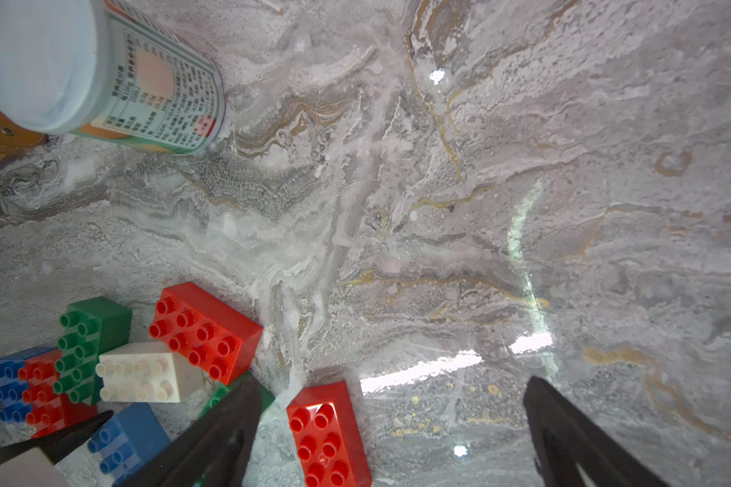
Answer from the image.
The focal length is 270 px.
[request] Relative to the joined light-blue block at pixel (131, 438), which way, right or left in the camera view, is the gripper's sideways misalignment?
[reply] Right
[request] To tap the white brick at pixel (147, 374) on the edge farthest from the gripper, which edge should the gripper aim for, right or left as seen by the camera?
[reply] Left
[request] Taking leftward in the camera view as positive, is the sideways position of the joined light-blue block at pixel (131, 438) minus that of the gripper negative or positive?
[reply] Positive
